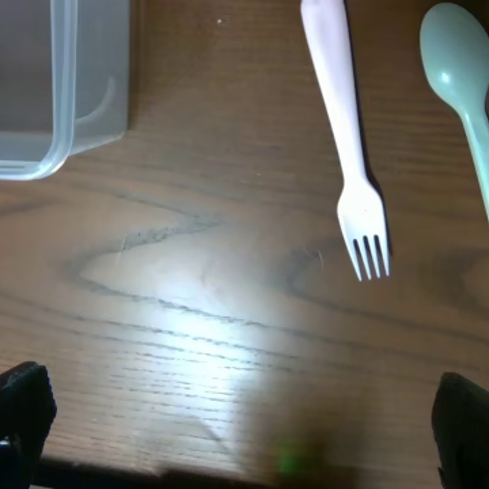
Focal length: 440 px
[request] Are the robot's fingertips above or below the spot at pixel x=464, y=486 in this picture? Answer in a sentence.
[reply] In the picture, the robot's fingertips are above the spot at pixel x=464, y=486.
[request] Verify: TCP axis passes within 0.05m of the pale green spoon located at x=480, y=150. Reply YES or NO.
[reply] NO
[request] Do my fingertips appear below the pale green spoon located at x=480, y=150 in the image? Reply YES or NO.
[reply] YES.
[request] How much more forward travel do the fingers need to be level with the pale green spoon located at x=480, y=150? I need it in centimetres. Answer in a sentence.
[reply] For the fingertips to be even with the pale green spoon located at x=480, y=150, the arm must advance 16.5cm.
